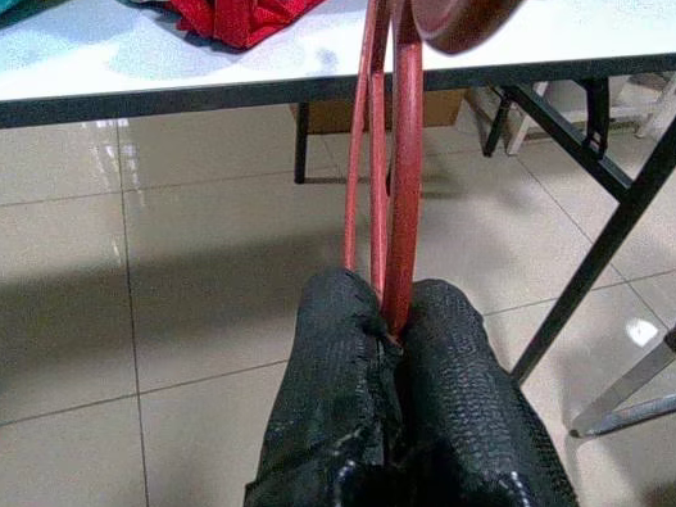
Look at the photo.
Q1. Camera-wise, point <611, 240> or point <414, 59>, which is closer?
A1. point <414, 59>

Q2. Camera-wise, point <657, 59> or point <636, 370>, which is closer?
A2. point <657, 59>

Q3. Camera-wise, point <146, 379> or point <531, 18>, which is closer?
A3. point <531, 18>

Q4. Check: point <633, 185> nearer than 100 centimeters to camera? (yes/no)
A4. yes

